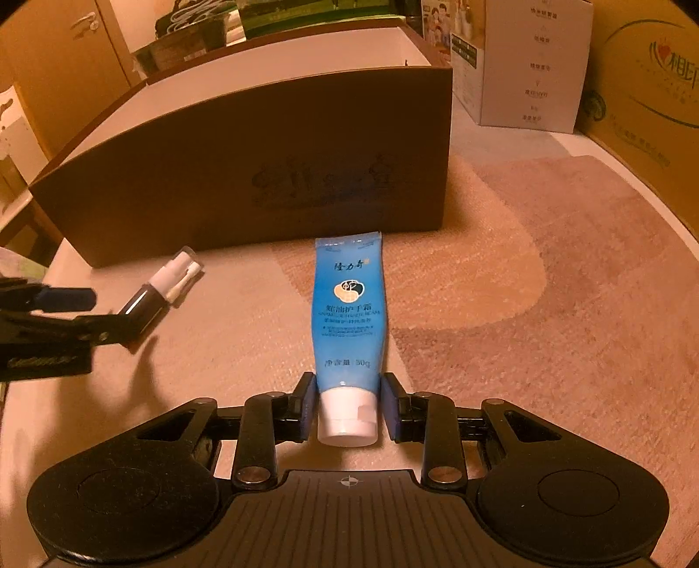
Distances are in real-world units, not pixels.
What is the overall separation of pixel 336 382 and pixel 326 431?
0.84 inches

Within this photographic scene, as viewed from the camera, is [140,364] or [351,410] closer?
[351,410]

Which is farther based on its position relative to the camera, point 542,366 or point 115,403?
point 115,403

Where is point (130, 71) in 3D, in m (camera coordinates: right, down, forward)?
(-1.138, -1.200, 1.089)

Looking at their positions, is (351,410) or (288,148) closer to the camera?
(351,410)

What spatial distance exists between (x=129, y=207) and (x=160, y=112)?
263mm

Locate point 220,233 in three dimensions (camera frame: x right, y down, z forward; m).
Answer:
(-0.096, -0.051, 0.229)

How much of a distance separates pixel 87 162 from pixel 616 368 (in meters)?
0.375

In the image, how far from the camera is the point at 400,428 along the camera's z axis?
9.7 centimetres

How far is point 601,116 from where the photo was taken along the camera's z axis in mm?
255

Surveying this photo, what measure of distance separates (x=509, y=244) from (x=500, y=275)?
1.25 inches

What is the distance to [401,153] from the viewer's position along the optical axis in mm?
172

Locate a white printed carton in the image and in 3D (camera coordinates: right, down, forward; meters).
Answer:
(538, 66), at (0.199, -0.249, 0.234)

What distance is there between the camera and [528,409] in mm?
148

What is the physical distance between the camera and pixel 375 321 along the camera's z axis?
6.42 inches

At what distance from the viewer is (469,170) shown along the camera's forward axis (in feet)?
0.857

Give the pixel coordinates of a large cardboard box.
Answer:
(647, 88)

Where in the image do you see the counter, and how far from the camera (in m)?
(546, 306), 0.179 m

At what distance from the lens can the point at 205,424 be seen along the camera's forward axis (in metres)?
0.075

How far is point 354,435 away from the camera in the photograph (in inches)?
4.86
